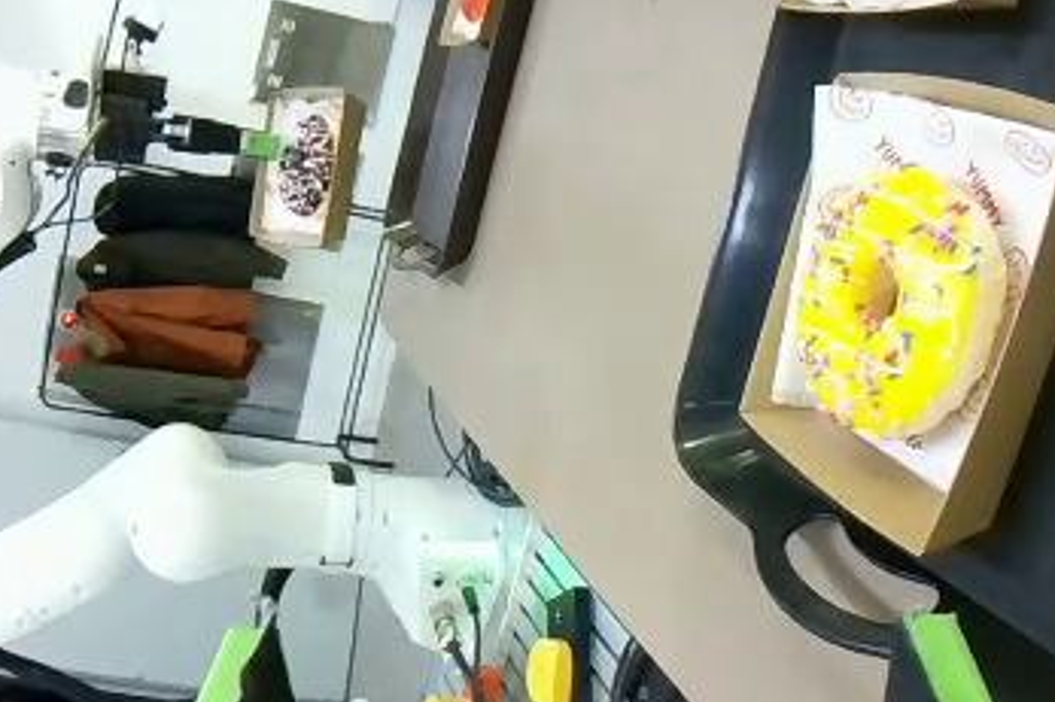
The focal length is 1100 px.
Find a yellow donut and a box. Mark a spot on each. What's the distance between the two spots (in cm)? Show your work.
Yellow donut: at (904, 275), depth ≈ 36.2 cm
Box: at (922, 518), depth ≈ 34.7 cm
Difference across the image ≈ 8.1 cm
Depth difference = 36.2 - 34.7 = 1.5 cm
Total distance = sqrt(difference across the image^2 + depth difference^2) = sqrt(8.1^2 + 1.5^2) = 8.2 cm
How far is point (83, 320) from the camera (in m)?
3.929
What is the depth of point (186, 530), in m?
1.004
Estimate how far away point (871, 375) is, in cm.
37.3
